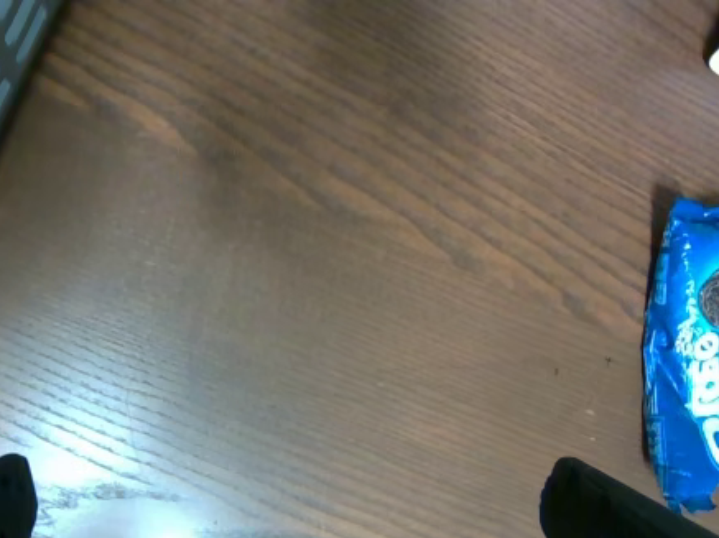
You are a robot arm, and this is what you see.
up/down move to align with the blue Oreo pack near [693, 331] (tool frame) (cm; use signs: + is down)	9
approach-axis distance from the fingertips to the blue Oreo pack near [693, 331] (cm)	22
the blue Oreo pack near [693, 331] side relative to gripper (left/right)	right
